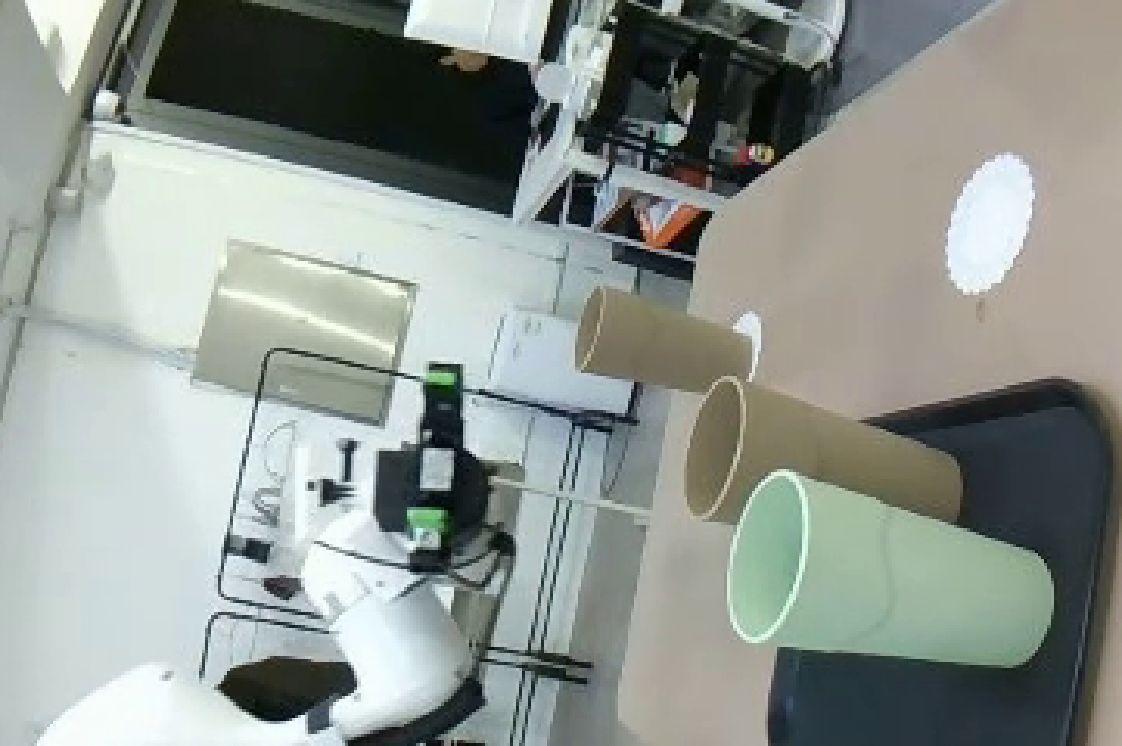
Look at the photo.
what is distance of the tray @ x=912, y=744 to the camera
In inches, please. 26.2 inches
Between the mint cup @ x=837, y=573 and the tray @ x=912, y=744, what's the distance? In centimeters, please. 21.0 centimeters
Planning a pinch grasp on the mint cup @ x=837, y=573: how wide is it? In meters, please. 0.070 meters
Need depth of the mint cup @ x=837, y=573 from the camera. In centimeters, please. 51.0 centimeters
